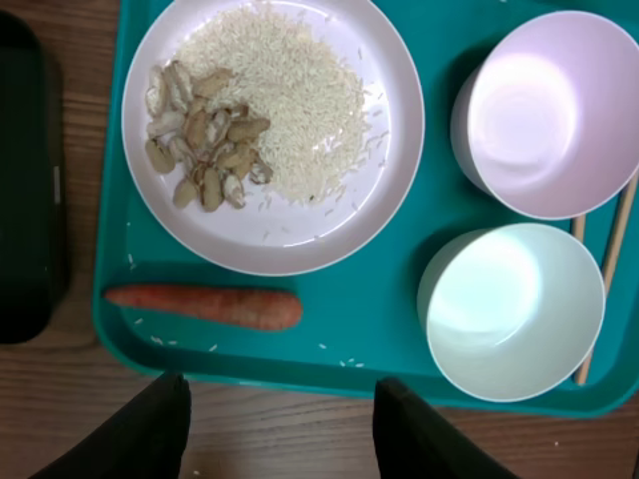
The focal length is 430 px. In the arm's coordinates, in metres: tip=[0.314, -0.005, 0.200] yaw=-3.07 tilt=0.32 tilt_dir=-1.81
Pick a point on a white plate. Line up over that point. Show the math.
White plate: pixel (284, 240)
Spot straight below the gripper: (253, 244)
Error right in the image ≈ 0.021 m
Error up in the image ≈ 0.002 m
Image right, in the arm's axes = (cos(yaw), sin(yaw)) = (cos(-3.07), sin(-3.07)) = (-0.997, -0.072)
Image up, in the arm's axes = (-sin(yaw), cos(yaw)) = (0.072, -0.997)
Move = error right × image right + error up × image up = 0.021 × (-0.997, -0.072) + 0.002 × (0.072, -0.997) = (-0.021, -0.004) m
Target = tip + move = (0.314, -0.005) + (-0.021, -0.004) = (0.293, -0.009) m
Length of the move = √((-0.021)² + (-0.004)²) = 0.021 m
Already lined up (within 0.02 m)? 0.021 ≥ 0.02, so no
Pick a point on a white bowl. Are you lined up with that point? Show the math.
White bowl: pixel (511, 288)
Spot straight below the gripper: (253, 244)
Error right in the image ≈ 0.191 m
Error up in the image ≈ -0.035 m
Image right, in the arm's axes = (cos(yaw), sin(yaw)) = (cos(-3.07), sin(-3.07)) = (-0.997, -0.072)
Image up, in the arm's axes = (-sin(yaw), cos(yaw)) = (0.072, -0.997)
Move = error right × image right + error up × image up = 0.191 × (-0.997, -0.072) + (-0.035) × (0.072, -0.997) = (-0.193, 0.021) m
Target = tip + move = (0.314, -0.005) + (-0.193, 0.021) = (0.121, 0.016) m
Length of the move = √((-0.193)² + 0.021²) = 0.194 m
Lined up (within 0.02 m)? 0.194 ≥ 0.02, so no
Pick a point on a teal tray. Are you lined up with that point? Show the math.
Teal tray: pixel (357, 294)
Spot straight below the gripper: (253, 244)
Error right in the image ≈ 0.074 m
Error up in the image ≈ -0.038 m
Image right, in the arm's axes = (cos(yaw), sin(yaw)) = (cos(-3.07), sin(-3.07)) = (-0.997, -0.072)
Image up, in the arm's axes = (-sin(yaw), cos(yaw)) = (0.072, -0.997)
Move = error right × image right + error up × image up = 0.074 × (-0.997, -0.072) + (-0.038) × (0.072, -0.997) = (-0.077, 0.033) m
Target = tip + move = (0.314, -0.005) + (-0.077, 0.033) = (0.237, 0.028) m
Length of the move = √((-0.077)² + 0.033²) = 0.084 m
Lined up (within 0.02 m)? 0.084 ≥ 0.02, so no
